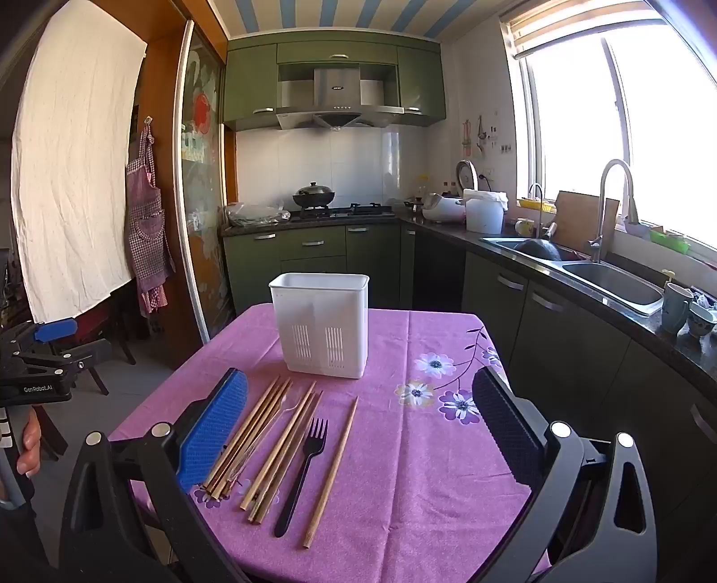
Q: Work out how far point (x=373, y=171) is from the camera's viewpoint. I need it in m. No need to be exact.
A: approx. 2.27m
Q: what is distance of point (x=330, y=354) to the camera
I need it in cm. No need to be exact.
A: approx. 42cm
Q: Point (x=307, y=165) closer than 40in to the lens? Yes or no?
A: no
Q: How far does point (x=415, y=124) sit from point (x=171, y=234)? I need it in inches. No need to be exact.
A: approx. 85in
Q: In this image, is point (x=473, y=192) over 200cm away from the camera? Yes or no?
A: no
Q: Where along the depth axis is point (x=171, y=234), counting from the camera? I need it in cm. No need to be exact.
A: approx. 116cm
